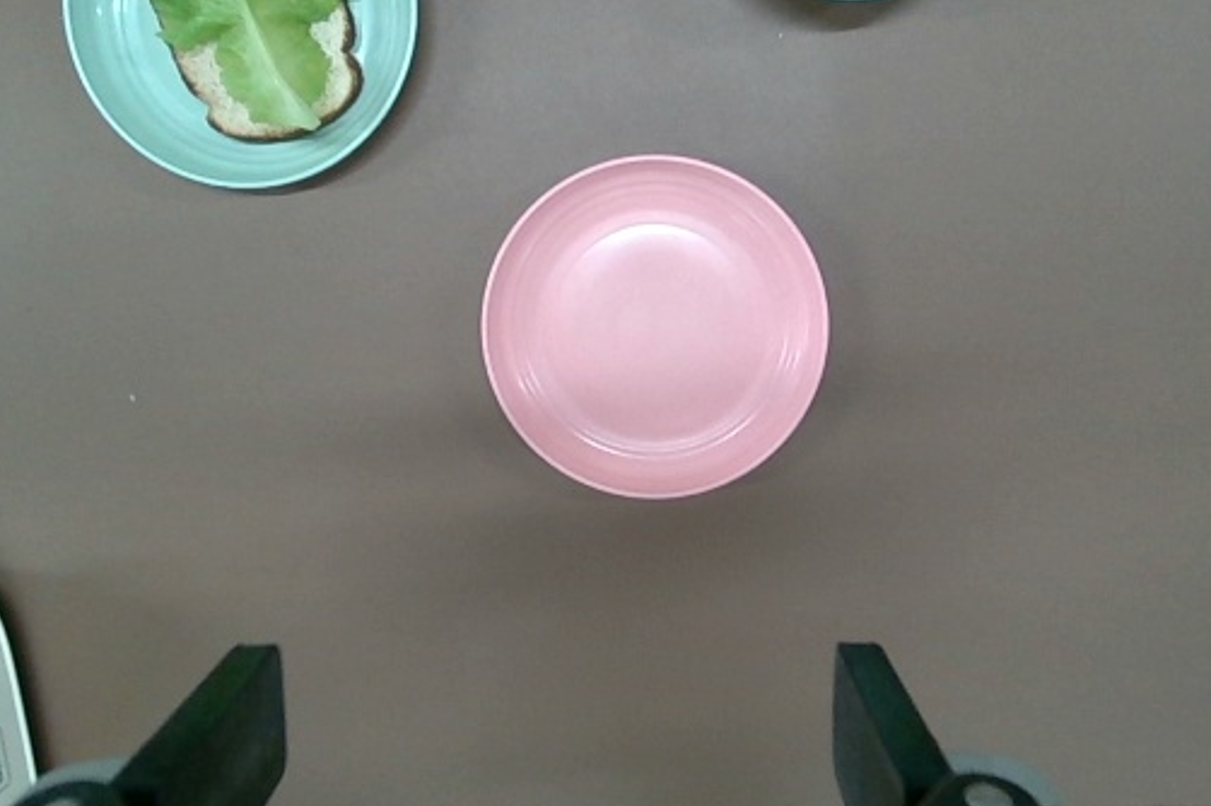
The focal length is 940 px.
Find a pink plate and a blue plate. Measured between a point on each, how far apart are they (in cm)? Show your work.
Pink plate: pixel (652, 295), depth ~ 55.3 cm
Blue plate: pixel (126, 71), depth ~ 53.7 cm
Difference in the image plane ~ 33.1 cm
Depth difference = 55.3 - 53.7 = 1.6 cm
Distance = sqrt(difference in the image plane**2 + depth difference**2) = sqrt(33.1**2 + 1.6**2) = 33.1 cm
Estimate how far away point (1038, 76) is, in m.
0.537
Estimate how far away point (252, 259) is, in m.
0.558
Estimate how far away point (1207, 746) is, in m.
0.574
